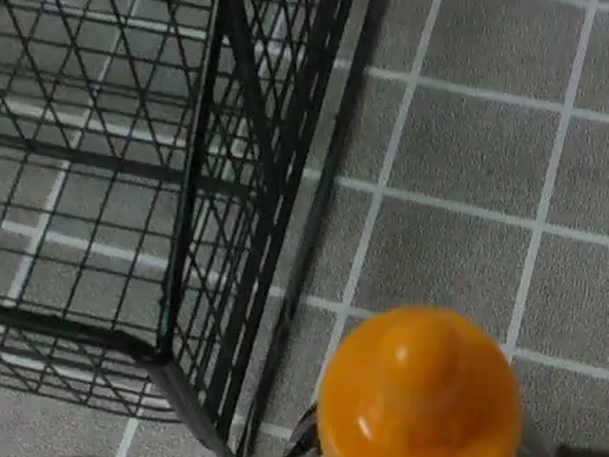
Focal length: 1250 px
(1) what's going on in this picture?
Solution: it's a close view of a rounded, shiny object in front of a dark wire mesh basket or rack, over a surface marked with a grid of pale lines.
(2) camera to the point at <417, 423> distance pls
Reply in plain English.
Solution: It's roughly 18.0 cm from the lens.
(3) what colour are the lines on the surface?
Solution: pale grey or whitish
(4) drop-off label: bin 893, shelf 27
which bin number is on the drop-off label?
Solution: bin 893
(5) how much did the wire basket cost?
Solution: i can't tell what the basket cost from a photo.
